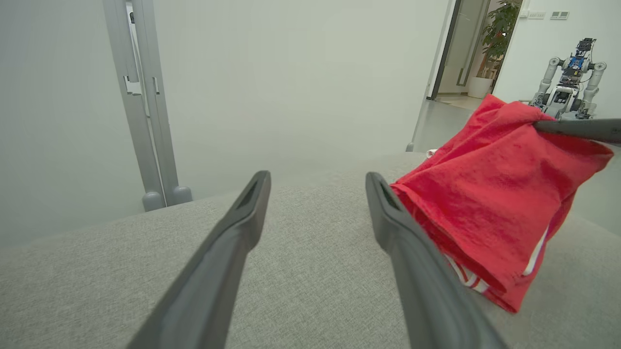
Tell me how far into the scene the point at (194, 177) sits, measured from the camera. Somewhere near 61.8 cm.
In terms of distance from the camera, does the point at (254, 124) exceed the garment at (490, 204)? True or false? true
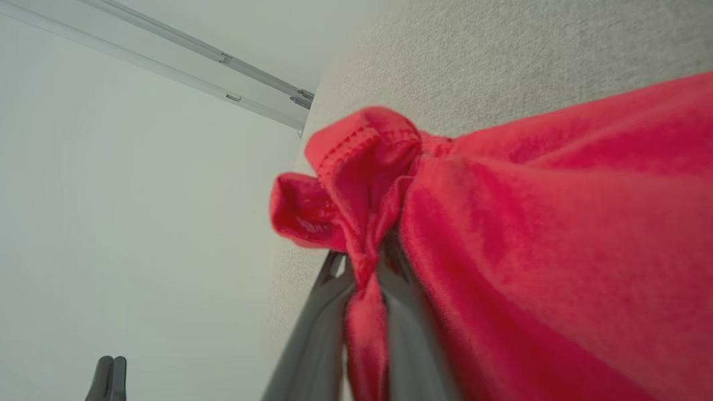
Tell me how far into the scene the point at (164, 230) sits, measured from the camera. Somewhere near 66.9 cm.
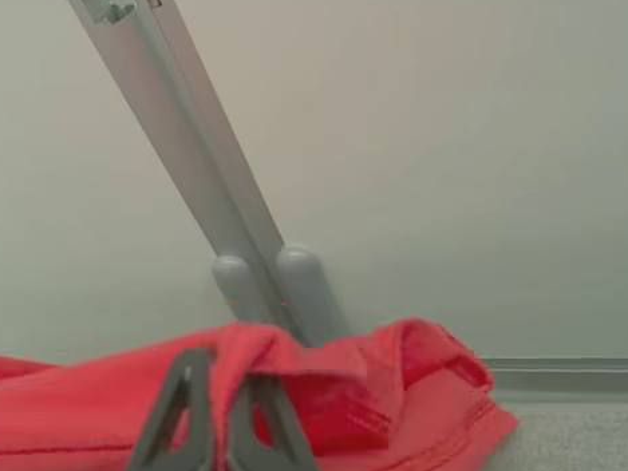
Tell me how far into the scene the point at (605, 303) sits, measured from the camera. Somewhere near 56.2 cm.
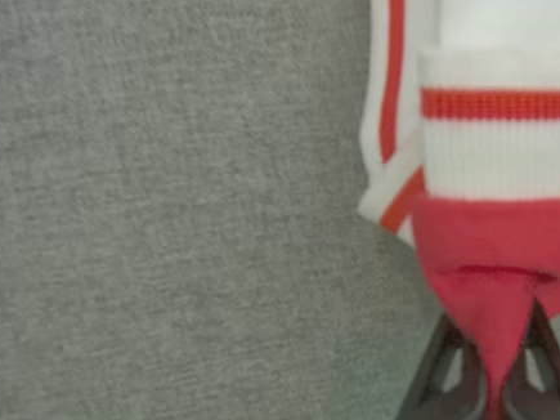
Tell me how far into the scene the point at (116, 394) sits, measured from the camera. Somewhere near 13.6 cm.
